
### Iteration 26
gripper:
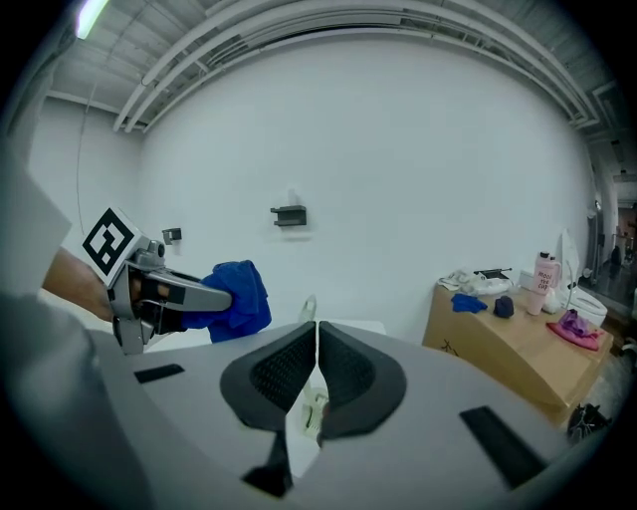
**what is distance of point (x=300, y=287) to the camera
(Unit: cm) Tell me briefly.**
It's 84.7 cm away.

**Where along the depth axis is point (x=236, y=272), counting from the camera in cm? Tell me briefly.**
That's 18.2 cm.


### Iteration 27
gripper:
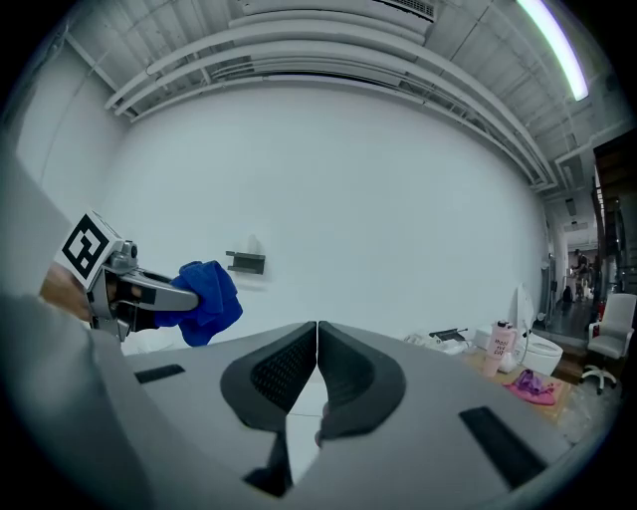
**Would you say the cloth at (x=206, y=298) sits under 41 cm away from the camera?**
Yep

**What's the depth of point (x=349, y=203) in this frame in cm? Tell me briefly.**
The camera is 73.8 cm from point (x=349, y=203).

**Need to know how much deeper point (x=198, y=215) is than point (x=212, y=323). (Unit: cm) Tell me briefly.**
Close to 49.7 cm.

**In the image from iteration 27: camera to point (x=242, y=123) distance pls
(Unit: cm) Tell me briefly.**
Somewhere near 75.0 cm.

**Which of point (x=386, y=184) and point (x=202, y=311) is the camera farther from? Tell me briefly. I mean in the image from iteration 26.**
My answer is point (x=386, y=184).

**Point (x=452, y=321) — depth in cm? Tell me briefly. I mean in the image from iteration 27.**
72.4 cm.

